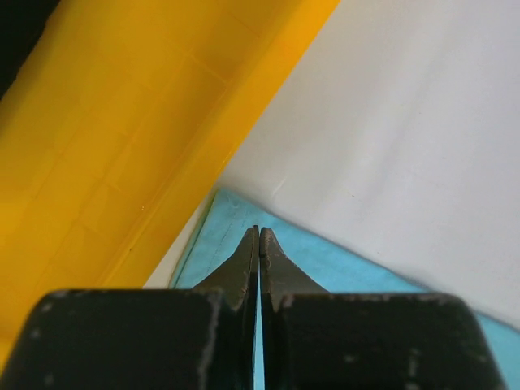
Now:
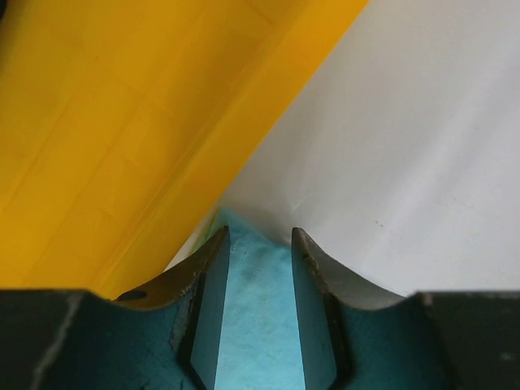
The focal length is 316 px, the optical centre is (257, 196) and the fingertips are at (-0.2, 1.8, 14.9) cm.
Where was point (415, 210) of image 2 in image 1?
[379, 181]
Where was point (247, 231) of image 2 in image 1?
[243, 204]
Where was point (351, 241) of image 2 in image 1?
[327, 206]
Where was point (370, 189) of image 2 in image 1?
[341, 165]
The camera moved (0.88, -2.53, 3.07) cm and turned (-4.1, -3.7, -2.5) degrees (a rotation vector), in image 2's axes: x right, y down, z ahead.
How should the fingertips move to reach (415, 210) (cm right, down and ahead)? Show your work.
Match in image 1: (379, 181)
Lens distortion: small
Without the rotation = (379, 181) rotated by (4.1, 3.7, 2.5) degrees = (405, 163)
Disparity in y = 163 − 210 = -47 px
Pixels from centre = 163 − 196 = -33 px
Depth = (focal length × move down − pixels from centre × move ahead) / disparity = (316 × (-2.53) − (-33) × 3.07) / (-47) = (-799.48 − (-101.31)) / (-47) = -698.17 / (-47) = 14.9 cm
Right of the camera ≈ 7.6 cm
Down from the camera ≈ 0.7 cm
From the fingertips = (right, down, depth) − fingertips = (7.6, 0.7, 14.9) − (-0.2, 1.8, 14.9) = (7.8, -1.1, 0.0) cm
If I closed now, would that point be between the fingertips? no
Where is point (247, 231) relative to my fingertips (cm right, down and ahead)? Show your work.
Match in image 1: (243, 204)
Lens distortion: small
Without the rotation = (243, 204) rotated by (4.1, 3.7, 2.5) degrees = (264, 181)
Disparity in y = 181 − 231 = -50 px
Pixels from centre = 181 − 196 = -15 px
Depth = (focal length × move down − pixels from centre × move ahead) / disparity = (316 × (-2.53) − (-15) × 3.07) / (-50) = (-799.48 − (-46.05)) / (-50) = -753.43 / (-50) = 15.1 cm
Right of the camera = (x − centre x) × depth / focal length = (247 − 257) × 15.1 / 316 = -0.5 cm
Down from the camera = (y − centre y) × depth / focal length = (231 − 196) × 15.1 / 316 = 1.7 cm
From the fingertips = (right, down, depth) − fingertips = (-0.5, 1.7, 15.1) − (-0.2, 1.8, 14.9) = (-0.3, -0.1, 0.2) cm
If I closed now, would that point be between the fingertips? yes
